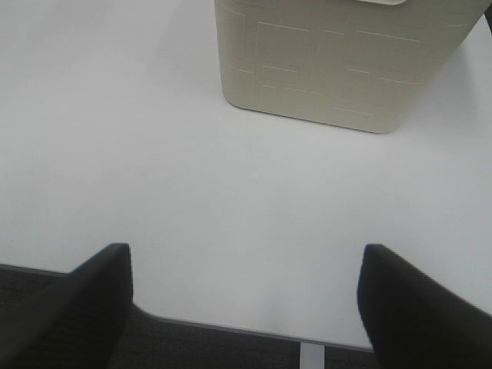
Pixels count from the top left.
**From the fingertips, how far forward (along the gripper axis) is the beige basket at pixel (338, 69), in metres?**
0.302 metres

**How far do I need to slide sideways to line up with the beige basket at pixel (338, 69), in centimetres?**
10.1 centimetres to the right

